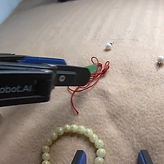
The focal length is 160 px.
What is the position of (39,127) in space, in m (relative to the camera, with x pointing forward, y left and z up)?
(0.158, 0.047, -0.046)

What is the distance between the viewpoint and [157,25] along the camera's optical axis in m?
0.212

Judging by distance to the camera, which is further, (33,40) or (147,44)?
(33,40)

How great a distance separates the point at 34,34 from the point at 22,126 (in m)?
0.220

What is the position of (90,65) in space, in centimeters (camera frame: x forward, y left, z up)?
(19.0, -1.0, 2.1)

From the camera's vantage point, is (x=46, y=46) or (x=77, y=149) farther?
(x=46, y=46)

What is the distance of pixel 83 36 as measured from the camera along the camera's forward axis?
24.1 centimetres

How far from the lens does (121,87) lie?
0.505 ft

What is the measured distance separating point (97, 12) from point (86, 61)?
0.151m

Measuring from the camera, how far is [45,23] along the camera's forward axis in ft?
1.106

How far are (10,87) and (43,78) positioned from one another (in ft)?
0.063

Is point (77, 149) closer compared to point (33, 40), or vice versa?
point (77, 149)

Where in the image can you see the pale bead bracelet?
[75,148]

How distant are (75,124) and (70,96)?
0.112 feet

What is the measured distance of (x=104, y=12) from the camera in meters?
0.286

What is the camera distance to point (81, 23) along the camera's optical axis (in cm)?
27.7

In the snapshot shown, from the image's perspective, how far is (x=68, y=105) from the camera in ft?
0.532

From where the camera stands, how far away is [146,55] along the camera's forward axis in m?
0.174
